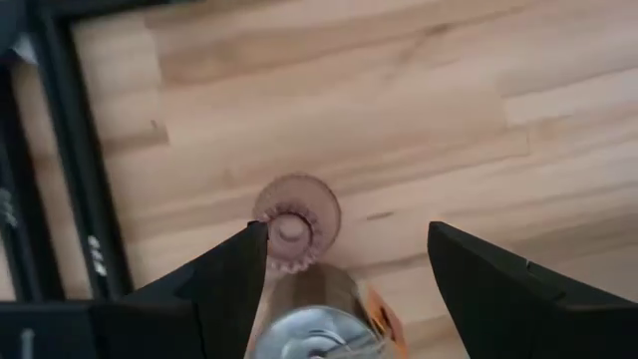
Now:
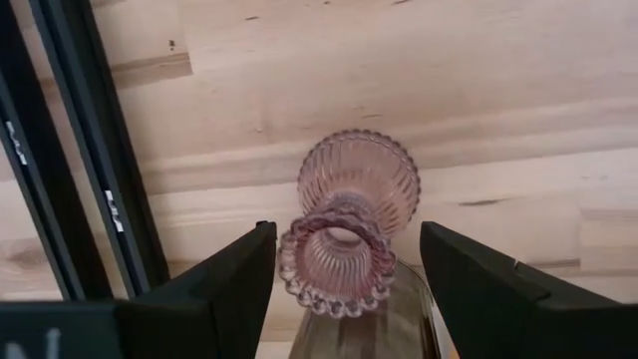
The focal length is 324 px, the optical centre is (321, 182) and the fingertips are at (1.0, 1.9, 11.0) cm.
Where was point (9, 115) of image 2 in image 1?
[6, 183]
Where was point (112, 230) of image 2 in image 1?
[93, 274]
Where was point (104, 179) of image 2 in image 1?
[90, 229]
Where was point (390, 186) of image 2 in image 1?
[318, 208]
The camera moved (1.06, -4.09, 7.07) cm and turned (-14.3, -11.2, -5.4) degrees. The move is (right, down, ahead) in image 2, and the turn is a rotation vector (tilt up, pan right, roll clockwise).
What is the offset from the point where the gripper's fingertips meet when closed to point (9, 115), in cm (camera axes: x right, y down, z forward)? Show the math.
Same point in image 1: (6, 183)
Lens distortion: small
Corrected for the turn = (6, 183) rotated by (14.3, 11.2, 5.4) degrees = (106, 82)
Disparity in x = 106 − 9 = 97 px
Pixels from centre = 106 − 321 = -215 px
Depth = (focal length × move right − pixels from centre × move ahead) / disparity = (324 × 1.06 − (-215) × 7.07) / 97 = (343.44 − (-1520.05)) / 97 = 1863.49 / 97 = 19.2 cm
Right of the camera ≈ -18.8 cm
Down from the camera ≈ -4.1 cm
From the fingertips = (right, down, depth) − fingertips = (-18.8, -4.1, 19.2) − (1.0, 1.9, 11.0) = (-19.8, -6.0, 8.2) cm
Would closing now pinch that exact spot? no
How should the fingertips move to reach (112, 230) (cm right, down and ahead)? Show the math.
Same point in image 1: (93, 274)
Lens distortion: small
Corrected for the turn = (93, 274) rotated by (14.3, 11.2, 5.4) degrees = (179, 170)
Disparity in x = 179 − 112 = 67 px
Pixels from centre = 179 − 321 = -142 px
Depth = (focal length × move right − pixels from centre × move ahead) / disparity = (324 × 1.06 − (-142) × 7.07) / 67 = (343.44 − (-1003.94)) / 67 = 1347.38 / 67 = 20.1 cm
Right of the camera ≈ -13.2 cm
Down from the camera ≈ 3.0 cm
From the fingertips = (right, down, depth) − fingertips = (-13.2, 3.0, 20.1) − (1.0, 1.9, 11.0) = (-14.2, 1.1, 9.1) cm
Would closing now pinch that exact spot? no
